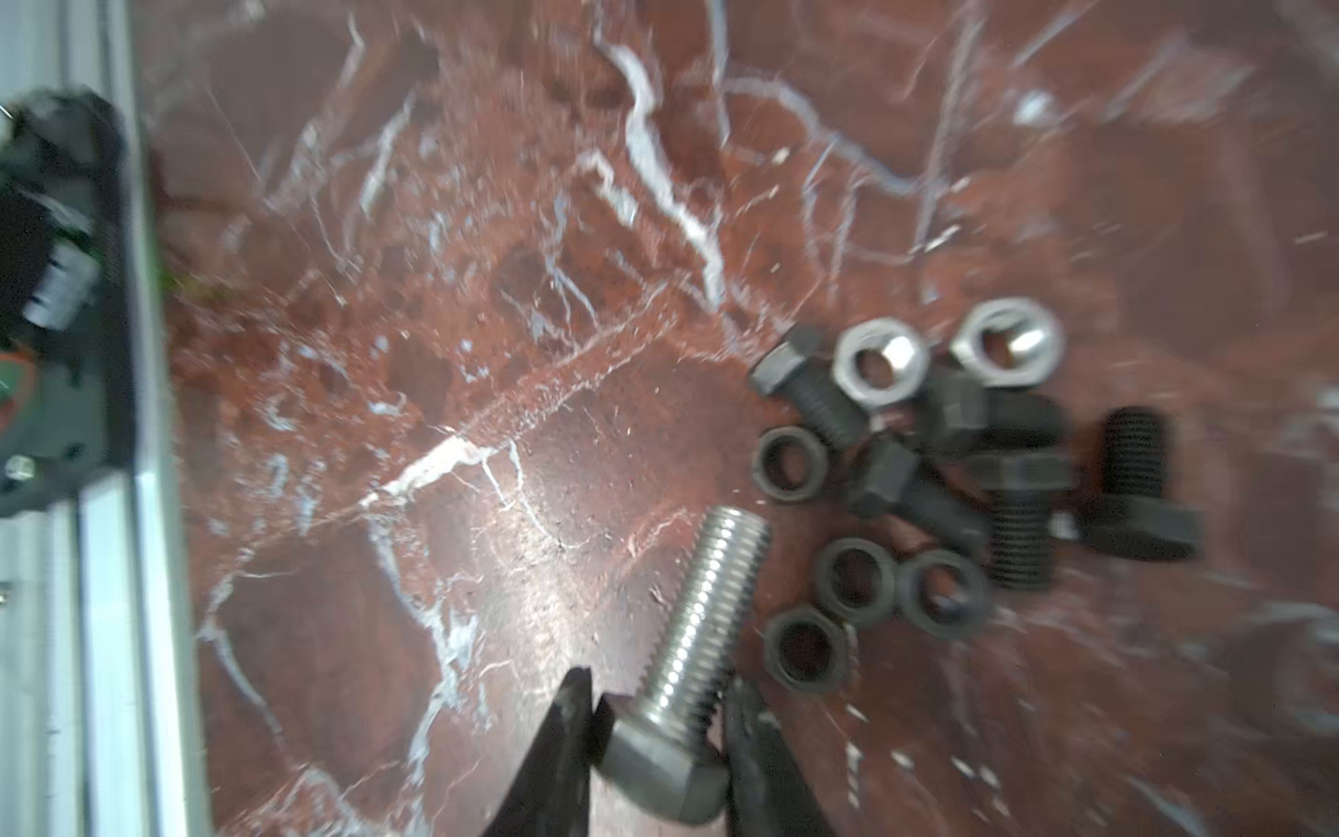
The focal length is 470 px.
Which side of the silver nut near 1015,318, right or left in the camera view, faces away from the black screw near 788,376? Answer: right
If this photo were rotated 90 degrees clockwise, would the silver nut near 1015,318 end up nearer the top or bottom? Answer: bottom
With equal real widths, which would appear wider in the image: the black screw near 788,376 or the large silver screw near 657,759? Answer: the large silver screw
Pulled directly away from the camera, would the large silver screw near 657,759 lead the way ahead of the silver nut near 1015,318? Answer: no
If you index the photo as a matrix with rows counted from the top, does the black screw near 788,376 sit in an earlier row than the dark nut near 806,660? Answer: yes
